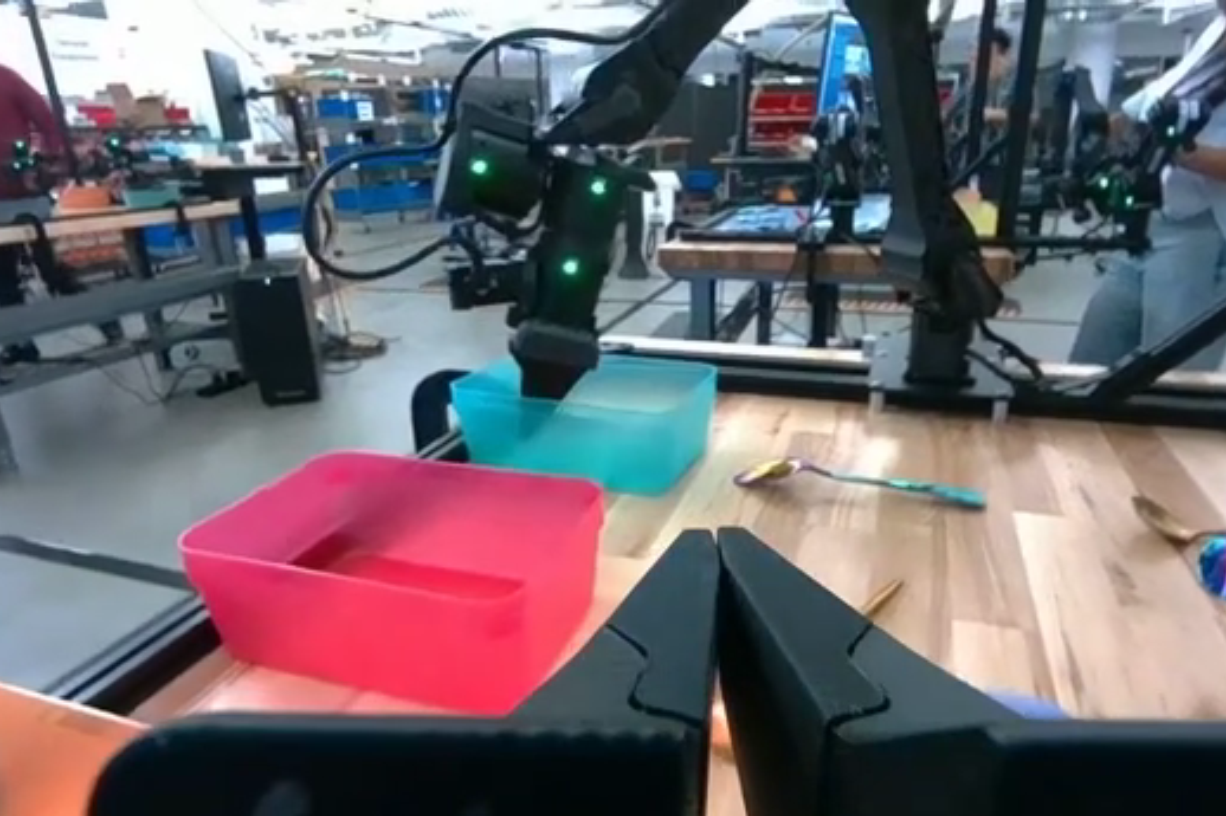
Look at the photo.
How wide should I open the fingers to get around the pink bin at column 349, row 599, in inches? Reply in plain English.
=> Edge to edge, the pink bin at column 349, row 599 spans 7.7 in.
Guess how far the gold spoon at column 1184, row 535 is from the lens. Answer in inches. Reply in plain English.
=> From the viewpoint of this photo, the gold spoon at column 1184, row 535 is 18.8 in away.
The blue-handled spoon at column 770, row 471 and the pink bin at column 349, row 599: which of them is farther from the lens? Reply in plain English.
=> Of the blue-handled spoon at column 770, row 471 and the pink bin at column 349, row 599, the more remote from the camera is the blue-handled spoon.
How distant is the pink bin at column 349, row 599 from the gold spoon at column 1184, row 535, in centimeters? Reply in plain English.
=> From the gold spoon at column 1184, row 535 to the pink bin at column 349, row 599 it is 49.2 cm.
